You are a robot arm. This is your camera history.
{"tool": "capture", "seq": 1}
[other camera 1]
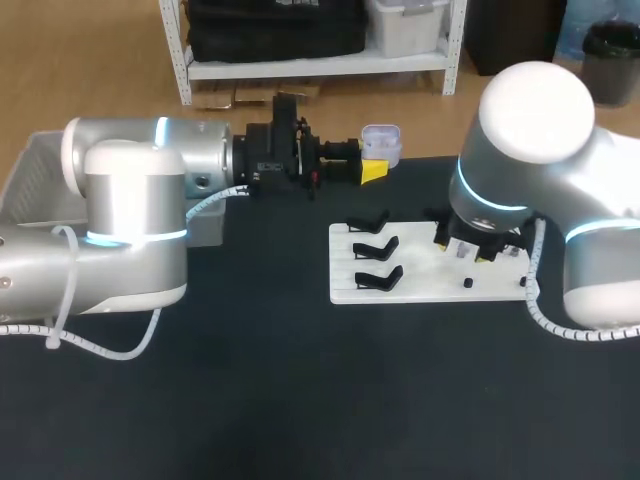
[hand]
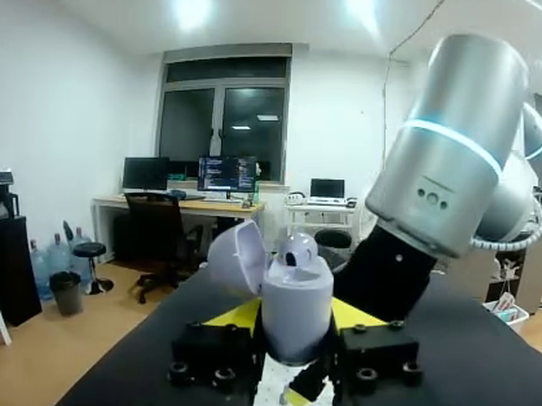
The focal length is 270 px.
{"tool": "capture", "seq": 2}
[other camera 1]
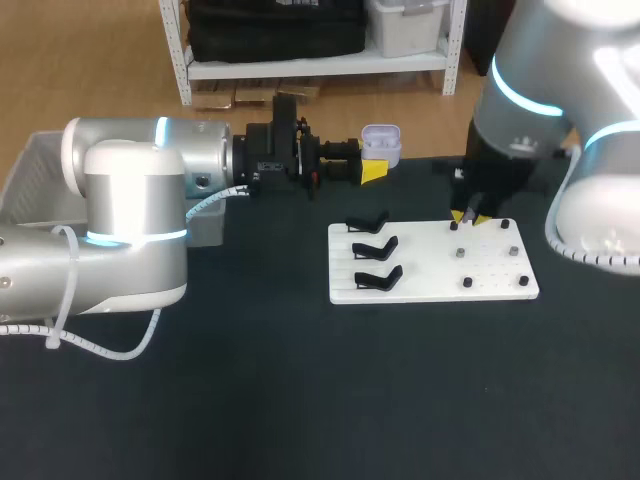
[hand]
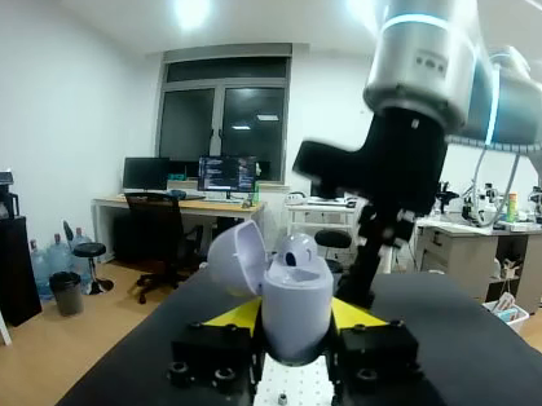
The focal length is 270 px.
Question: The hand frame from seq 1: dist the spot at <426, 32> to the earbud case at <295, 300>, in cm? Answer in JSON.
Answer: {"answer_cm": 289}

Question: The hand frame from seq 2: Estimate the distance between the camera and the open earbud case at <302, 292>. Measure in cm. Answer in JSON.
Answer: {"answer_cm": 9}

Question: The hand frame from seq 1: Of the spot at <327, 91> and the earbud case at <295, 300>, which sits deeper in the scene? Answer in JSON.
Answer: {"answer": "spot at <327, 91>"}

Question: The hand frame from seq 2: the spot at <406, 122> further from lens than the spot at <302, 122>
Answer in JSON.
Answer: {"answer": false}

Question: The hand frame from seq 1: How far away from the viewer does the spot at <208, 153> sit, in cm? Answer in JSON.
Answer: {"answer_cm": 309}

